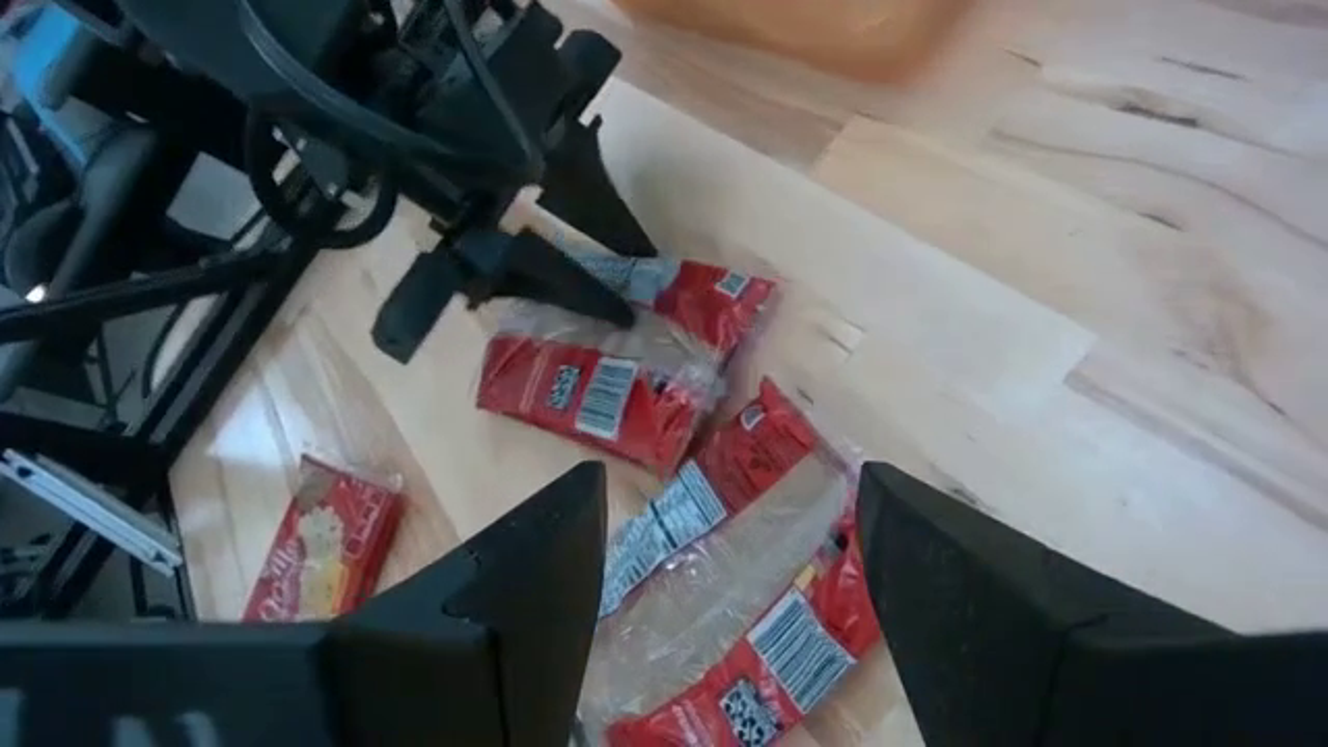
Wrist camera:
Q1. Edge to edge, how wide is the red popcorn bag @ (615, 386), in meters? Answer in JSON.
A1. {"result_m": 0.060}

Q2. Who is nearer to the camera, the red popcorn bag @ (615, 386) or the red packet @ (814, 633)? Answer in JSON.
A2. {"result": "red packet"}

